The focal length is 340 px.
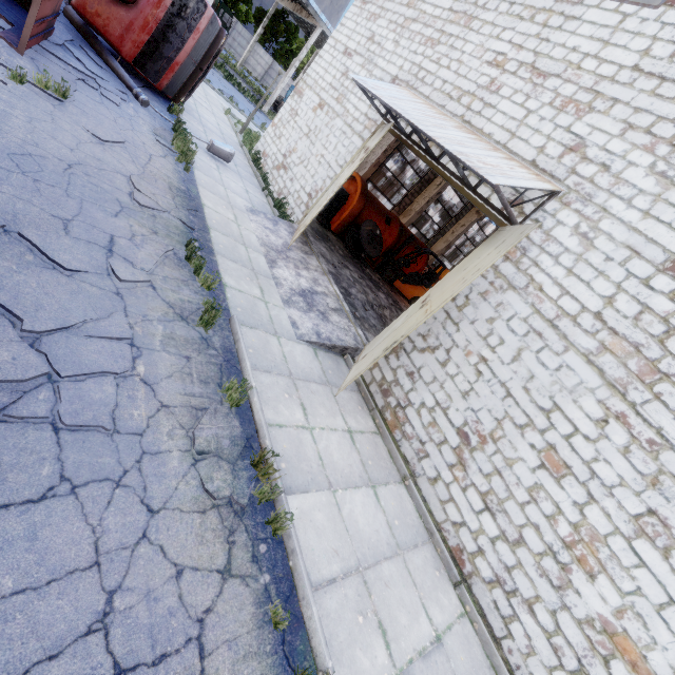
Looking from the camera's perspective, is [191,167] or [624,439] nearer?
[624,439]

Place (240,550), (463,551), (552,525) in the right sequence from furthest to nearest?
(463,551), (552,525), (240,550)

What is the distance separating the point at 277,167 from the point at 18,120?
9.09m

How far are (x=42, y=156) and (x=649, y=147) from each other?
9585 mm

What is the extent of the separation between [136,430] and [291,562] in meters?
2.13

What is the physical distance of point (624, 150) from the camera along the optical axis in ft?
18.7

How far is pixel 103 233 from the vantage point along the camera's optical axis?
4977 mm

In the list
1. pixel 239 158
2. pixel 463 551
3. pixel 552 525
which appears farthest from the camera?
pixel 239 158

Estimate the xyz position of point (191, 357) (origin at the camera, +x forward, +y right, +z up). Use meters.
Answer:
(4.59, -1.98, -0.27)

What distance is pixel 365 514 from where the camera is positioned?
16.3 ft

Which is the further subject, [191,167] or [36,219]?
[191,167]

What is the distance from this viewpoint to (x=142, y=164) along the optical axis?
7.29 meters

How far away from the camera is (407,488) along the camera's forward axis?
20.3ft

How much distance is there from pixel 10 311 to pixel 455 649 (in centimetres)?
652

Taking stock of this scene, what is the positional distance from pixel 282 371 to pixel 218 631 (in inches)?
140

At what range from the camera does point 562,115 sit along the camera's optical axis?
654 cm

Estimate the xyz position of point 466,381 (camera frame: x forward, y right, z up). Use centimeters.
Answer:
(645, 247, -84)

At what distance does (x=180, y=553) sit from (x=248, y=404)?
2026 mm

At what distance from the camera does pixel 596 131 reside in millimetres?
6074

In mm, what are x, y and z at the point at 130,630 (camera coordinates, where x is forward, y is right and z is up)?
(2426, -1490, -2104)

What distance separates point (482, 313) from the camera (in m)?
6.58

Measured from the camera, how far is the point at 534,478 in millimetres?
5379
